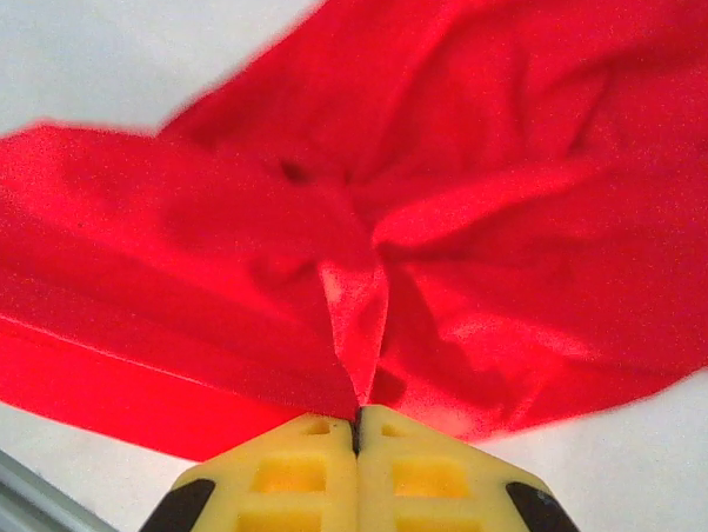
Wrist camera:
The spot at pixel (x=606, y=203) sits 0.214 m from the camera.
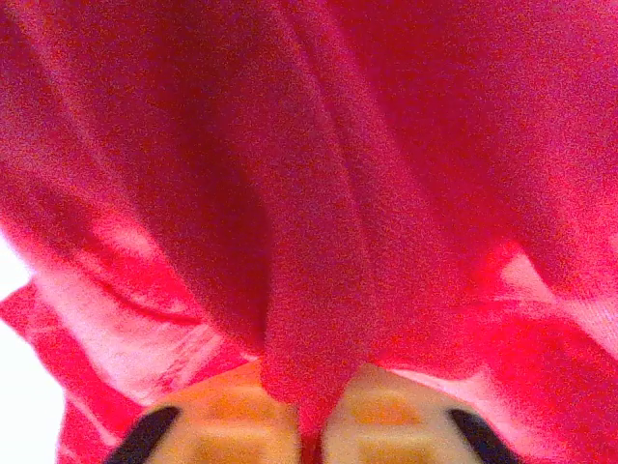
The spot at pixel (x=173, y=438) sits 0.056 m from the camera.
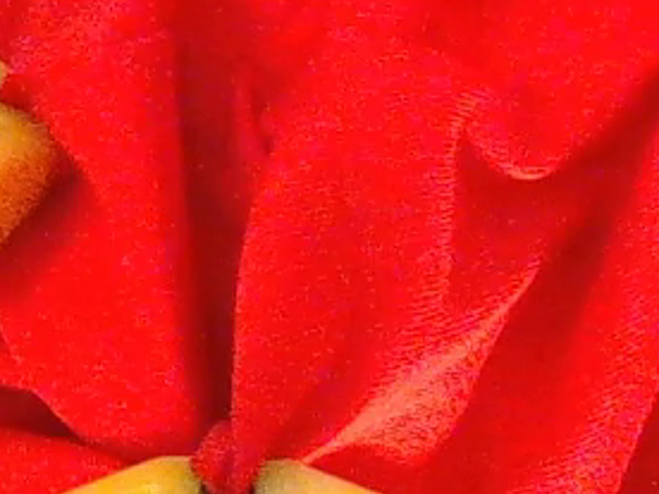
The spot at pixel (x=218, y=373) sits 0.121 m from the camera.
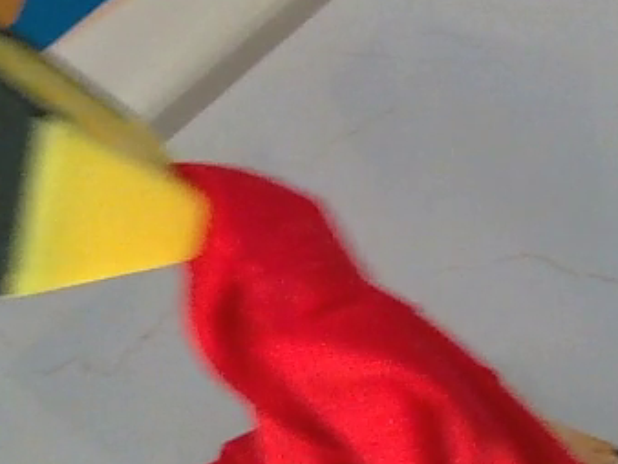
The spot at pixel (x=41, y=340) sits 0.614 m from the camera.
